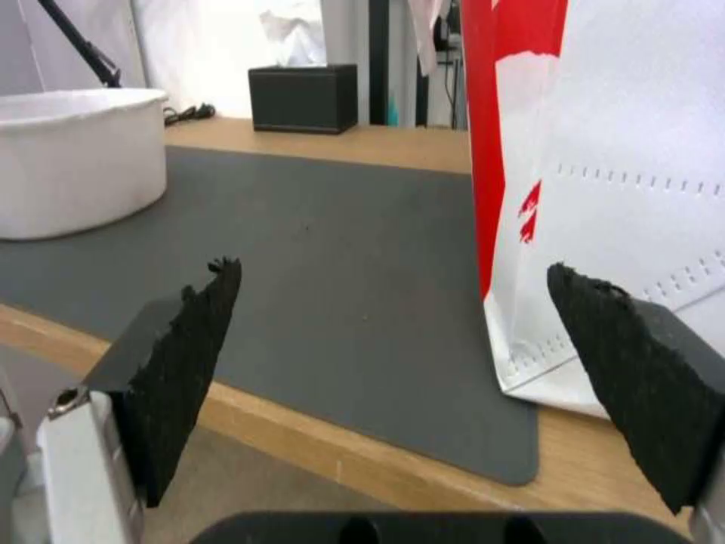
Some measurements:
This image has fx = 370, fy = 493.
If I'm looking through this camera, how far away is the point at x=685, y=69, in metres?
0.151 metres

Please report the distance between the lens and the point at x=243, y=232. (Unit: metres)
0.417 metres

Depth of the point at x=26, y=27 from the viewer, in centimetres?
107.7 centimetres

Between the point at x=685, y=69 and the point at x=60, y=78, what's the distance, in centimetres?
146.0 centimetres

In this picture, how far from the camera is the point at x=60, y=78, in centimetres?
109.8 centimetres

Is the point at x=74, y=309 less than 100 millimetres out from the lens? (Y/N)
N

